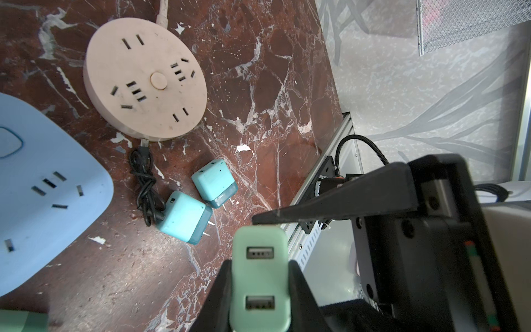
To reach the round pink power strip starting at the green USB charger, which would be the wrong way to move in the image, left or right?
right
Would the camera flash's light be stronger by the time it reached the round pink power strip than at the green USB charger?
no
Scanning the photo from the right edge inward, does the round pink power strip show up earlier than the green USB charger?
no
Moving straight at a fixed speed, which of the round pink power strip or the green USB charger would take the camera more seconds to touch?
the round pink power strip
